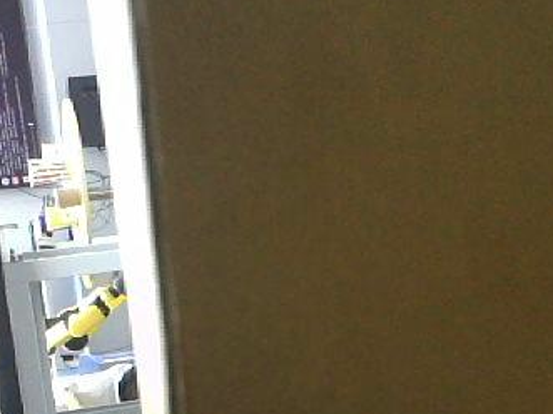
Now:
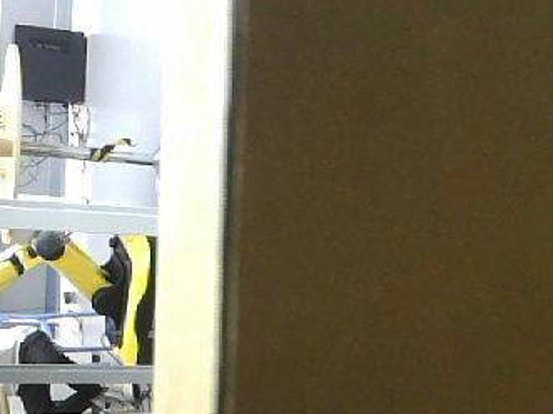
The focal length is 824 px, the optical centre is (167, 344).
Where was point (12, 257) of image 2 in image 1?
[96, 301]
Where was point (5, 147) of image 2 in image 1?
[74, 197]
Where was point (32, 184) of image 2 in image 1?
[106, 227]
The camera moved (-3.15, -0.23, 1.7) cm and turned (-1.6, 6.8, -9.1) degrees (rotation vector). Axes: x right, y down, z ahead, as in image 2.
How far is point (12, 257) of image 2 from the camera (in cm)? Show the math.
Same point in image 1: (96, 301)
Lens distortion: small
With the camera's turn undone = (96, 301) rotated by (1.6, -6.8, 9.1) degrees = (6, 258)
Shift in x = 6 − 12 = -6 px, too small to triangulate
Depth by eye ≈ 349.9 cm
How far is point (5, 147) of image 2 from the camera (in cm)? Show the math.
Same point in image 1: (74, 197)
Lens distortion: small
With the camera's turn undone = (74, 197) rotated by (1.6, -6.8, 9.1) degrees = (0, 149)
Shift in x = 0 − 5 = -5 px, too small to triangulate
Depth by eye ≈ 357.3 cm
